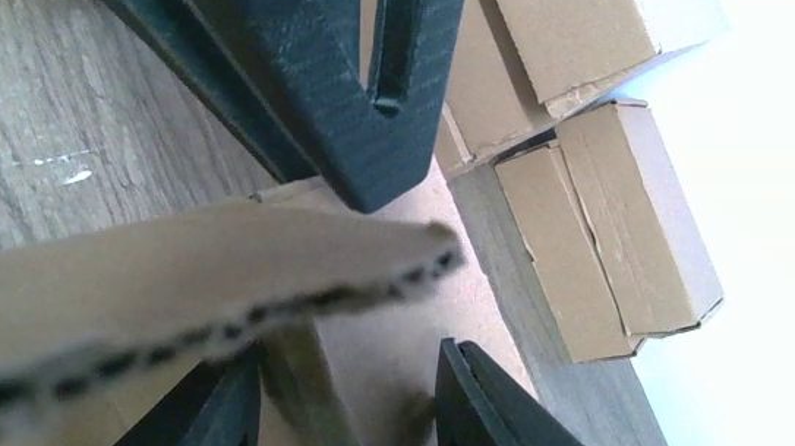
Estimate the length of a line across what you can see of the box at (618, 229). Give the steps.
Real size ≈ 13.7 cm
Edge pixels: (535, 263), (686, 202)
Size in the image = √((686 − 535)² + (263 − 202)²) = 163 px
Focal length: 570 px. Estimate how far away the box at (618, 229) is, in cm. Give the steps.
Depth = focal length × real size / size in the image = 570 × 13.7 / 163 = 47.9 cm
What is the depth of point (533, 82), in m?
0.298
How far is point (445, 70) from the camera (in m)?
0.086
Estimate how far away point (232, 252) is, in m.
0.083
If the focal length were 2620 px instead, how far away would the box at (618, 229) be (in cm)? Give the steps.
Depth = focal length × real size / size in the image = 2620 × 13.7 / 163 = 220.2 cm
